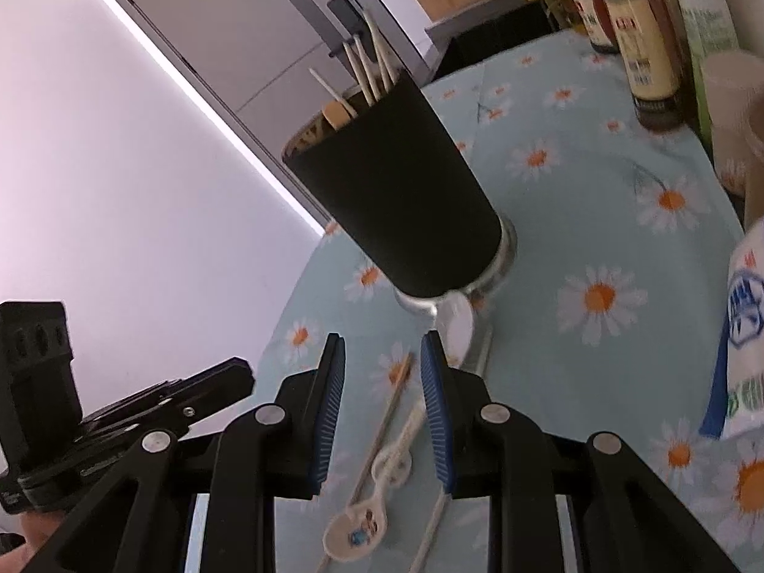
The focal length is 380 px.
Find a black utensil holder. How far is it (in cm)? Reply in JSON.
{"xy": [392, 176], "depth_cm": 22.4}
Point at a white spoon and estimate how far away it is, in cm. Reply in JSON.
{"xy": [358, 529], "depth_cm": 19.2}
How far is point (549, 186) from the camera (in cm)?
30.8
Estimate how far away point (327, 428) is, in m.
0.085
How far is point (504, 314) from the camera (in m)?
0.253
